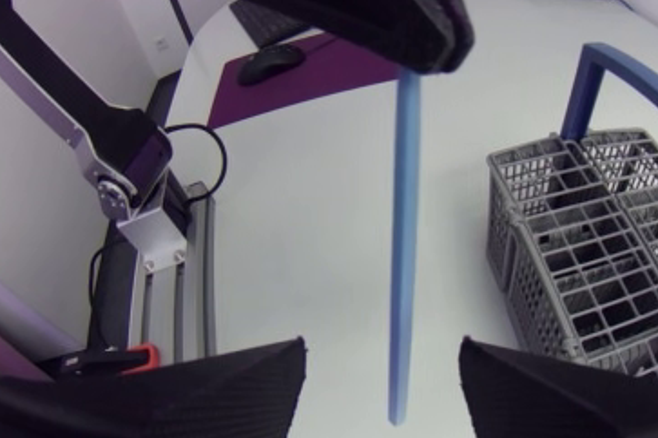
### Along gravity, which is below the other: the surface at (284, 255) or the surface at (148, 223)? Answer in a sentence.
The surface at (284, 255) is lower.

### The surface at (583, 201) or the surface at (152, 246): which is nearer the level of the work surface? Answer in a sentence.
The surface at (152, 246) is lower.

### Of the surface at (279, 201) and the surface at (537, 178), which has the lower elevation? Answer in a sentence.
The surface at (279, 201) is lower.

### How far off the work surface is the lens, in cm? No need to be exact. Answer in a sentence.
It's 32cm up.

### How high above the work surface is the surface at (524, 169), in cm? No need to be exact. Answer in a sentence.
Its height is 12cm.

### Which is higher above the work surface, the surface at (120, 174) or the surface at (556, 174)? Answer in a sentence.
The surface at (120, 174) is higher.

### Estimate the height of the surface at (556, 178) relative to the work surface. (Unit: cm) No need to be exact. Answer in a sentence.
It's 11cm up.

